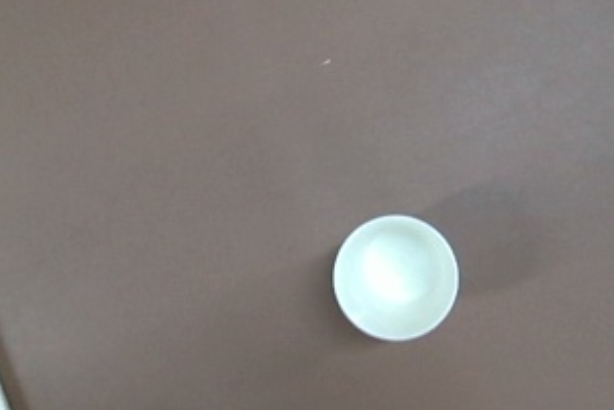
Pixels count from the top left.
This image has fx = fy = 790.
| the cup real width (inches) | 3.0 |
| distance from camera to the cup (inches) | 19.5 |
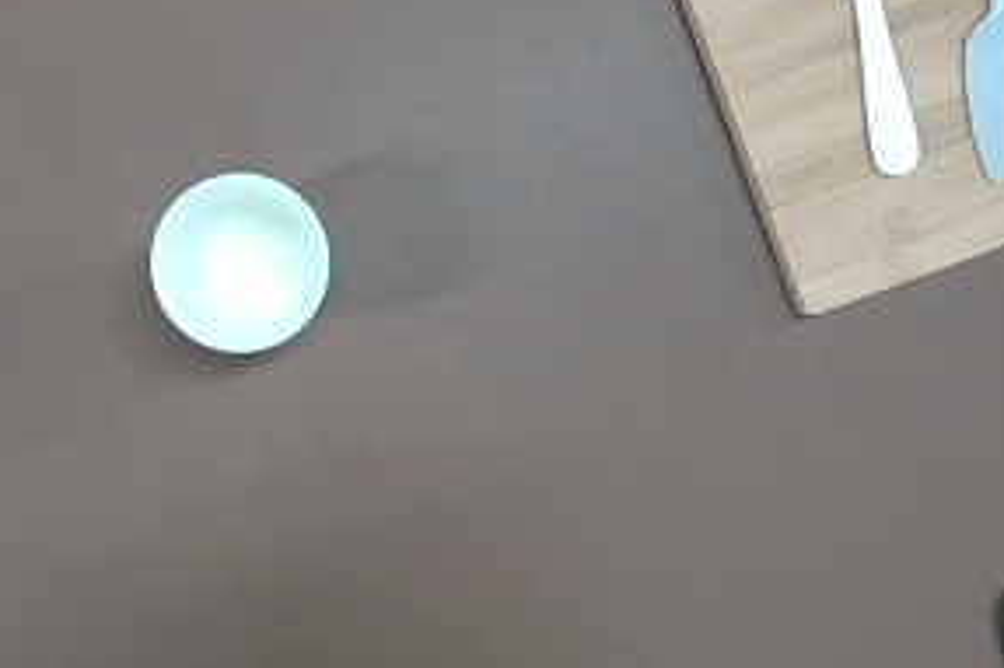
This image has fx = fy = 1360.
| the upright cup real width (inches) | 3.1 |
| distance from camera to the upright cup (inches) | 23.2 |
